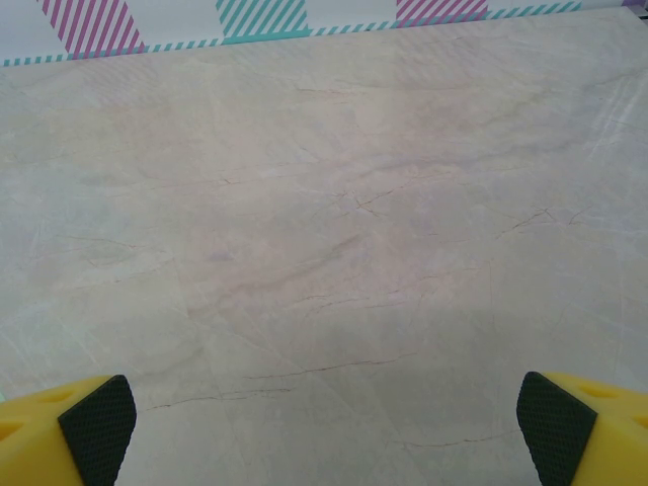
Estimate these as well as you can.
camera distance difference the surface at (171, 19) vs the surface at (443, 330) (m): 0.20
which nearer the surface at (253, 110) vs the surface at (385, 139): surface at (385, 139)
range the surface at (171, 19) to the surface at (385, 139) (m): 0.26
